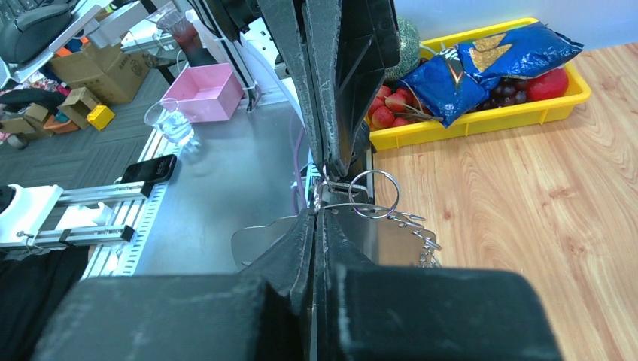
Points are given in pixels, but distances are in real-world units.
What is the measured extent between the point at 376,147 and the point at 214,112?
41.9cm

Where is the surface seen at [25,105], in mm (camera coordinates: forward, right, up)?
(2769, -2512, 633)

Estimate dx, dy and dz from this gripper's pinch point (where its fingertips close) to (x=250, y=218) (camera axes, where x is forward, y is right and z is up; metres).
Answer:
(0.472, -0.120, -0.059)

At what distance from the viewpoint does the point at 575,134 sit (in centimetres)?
54.0

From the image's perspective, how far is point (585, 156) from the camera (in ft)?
1.683

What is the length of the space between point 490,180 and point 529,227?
9.5 centimetres

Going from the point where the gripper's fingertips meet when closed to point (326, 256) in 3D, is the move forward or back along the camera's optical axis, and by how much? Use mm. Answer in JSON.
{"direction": "back", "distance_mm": 59}

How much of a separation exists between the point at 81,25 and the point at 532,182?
677 millimetres

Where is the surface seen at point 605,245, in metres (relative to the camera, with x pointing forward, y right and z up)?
(0.434, 0.393, -0.091)

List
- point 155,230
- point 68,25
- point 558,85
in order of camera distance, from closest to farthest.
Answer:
point 68,25 < point 558,85 < point 155,230

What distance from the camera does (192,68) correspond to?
0.883 m

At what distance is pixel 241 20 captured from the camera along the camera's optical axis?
1.563 ft

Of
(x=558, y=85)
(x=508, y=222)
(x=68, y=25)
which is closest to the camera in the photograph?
(x=68, y=25)

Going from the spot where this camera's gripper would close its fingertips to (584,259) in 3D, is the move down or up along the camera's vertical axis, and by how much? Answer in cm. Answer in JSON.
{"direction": "down", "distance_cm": 9.1}

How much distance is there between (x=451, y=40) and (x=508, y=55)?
0.578 ft

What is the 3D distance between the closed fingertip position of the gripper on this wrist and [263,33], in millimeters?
411

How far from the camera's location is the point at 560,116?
1.803 ft

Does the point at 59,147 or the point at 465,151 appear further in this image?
the point at 59,147

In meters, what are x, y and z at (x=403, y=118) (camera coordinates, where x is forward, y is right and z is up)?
(0.599, 0.163, 0.112)

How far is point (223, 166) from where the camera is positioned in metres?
0.726

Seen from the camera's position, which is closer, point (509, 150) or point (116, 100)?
point (509, 150)

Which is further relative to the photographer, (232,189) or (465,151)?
(232,189)

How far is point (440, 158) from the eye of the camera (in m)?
0.586

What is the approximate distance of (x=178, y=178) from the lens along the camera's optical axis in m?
0.745

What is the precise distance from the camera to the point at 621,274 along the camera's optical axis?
1.349ft

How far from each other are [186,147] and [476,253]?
2.206ft

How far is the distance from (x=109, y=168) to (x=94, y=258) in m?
1.900
